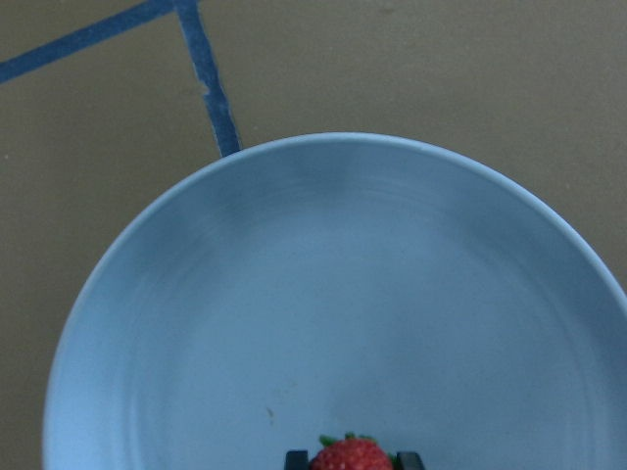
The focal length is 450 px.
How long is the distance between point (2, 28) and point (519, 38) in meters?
0.226

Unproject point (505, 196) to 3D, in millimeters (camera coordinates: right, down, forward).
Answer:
(65, -13, 155)

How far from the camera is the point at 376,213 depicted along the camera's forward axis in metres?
0.170

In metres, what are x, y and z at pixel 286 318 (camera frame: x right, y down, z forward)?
(-0.011, 0.033, 0.173)

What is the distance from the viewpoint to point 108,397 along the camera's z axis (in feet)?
0.553

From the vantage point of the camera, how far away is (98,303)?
0.538ft

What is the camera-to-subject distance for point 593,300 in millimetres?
149

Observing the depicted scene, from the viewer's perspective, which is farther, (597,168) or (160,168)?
(160,168)

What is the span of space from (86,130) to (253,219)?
0.088 metres

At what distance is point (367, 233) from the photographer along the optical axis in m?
0.170

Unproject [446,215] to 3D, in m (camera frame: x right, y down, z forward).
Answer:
(0.048, -0.006, 0.165)

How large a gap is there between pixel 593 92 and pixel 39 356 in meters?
0.244

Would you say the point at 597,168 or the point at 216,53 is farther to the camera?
the point at 216,53

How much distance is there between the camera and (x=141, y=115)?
0.193 metres

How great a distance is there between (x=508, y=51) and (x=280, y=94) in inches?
3.57

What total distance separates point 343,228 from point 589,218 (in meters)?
0.089

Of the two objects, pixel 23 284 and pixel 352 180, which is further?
pixel 23 284

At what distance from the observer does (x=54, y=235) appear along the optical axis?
19.3 centimetres

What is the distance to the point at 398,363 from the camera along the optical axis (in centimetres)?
16.5

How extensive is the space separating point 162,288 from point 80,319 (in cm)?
3.0

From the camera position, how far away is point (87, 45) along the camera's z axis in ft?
0.657
